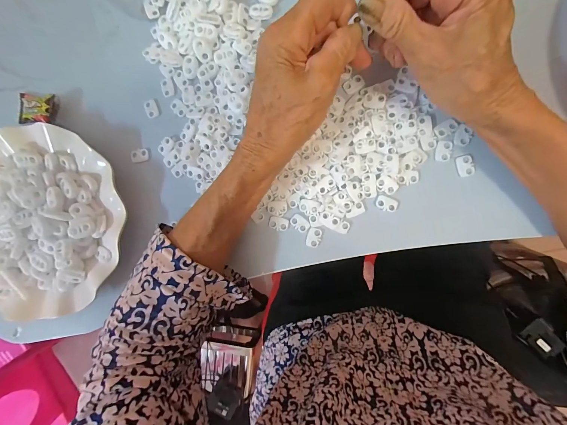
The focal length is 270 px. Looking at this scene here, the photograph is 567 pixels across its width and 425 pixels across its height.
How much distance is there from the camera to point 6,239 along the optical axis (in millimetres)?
263

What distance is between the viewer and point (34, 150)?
0.27 meters

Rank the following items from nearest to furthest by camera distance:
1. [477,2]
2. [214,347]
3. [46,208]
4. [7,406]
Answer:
[477,2], [46,208], [7,406], [214,347]

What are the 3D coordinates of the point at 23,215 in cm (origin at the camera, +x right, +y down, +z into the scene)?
(-24.6, 0.3, 25.8)

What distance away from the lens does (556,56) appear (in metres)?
0.22

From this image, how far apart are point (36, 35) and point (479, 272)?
64.5 centimetres

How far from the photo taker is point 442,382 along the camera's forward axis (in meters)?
0.29

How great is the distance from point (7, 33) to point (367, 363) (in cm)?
53.3

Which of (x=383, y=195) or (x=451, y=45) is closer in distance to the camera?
(x=451, y=45)

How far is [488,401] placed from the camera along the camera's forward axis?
0.25 meters

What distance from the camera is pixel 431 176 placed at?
23.9 cm

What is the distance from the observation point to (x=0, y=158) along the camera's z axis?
270 millimetres

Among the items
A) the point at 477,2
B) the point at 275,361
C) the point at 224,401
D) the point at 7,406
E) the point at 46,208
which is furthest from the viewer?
the point at 224,401

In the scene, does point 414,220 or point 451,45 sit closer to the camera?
point 451,45

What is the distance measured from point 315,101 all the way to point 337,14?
64 millimetres

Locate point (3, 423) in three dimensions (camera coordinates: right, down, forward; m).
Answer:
(-0.579, 0.438, 0.564)

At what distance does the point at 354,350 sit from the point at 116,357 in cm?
24.6

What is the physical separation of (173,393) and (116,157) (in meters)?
0.21

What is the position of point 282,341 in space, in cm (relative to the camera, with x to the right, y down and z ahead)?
(-0.1, 18.6, 39.3)

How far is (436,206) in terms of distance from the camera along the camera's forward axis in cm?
24.1

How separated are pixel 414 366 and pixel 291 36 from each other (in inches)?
13.53

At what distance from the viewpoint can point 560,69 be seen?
222mm

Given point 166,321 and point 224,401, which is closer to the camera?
point 166,321
